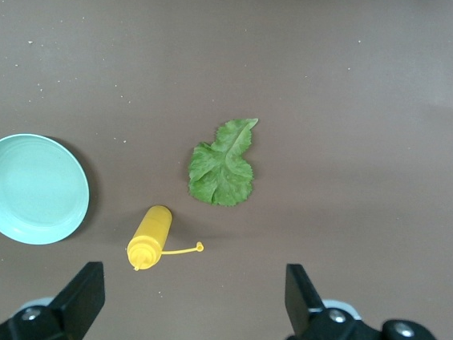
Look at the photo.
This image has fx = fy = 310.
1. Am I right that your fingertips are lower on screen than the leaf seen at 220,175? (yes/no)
yes
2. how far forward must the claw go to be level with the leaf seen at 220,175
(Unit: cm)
around 38.0 centimeters
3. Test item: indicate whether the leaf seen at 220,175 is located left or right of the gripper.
right
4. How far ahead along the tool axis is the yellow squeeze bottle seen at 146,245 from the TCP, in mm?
around 247 millimeters
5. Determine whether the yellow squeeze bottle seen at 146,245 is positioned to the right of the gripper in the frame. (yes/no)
no
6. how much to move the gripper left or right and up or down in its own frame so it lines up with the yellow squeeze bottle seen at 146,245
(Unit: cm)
left 8.5 centimeters and down 8.7 centimeters
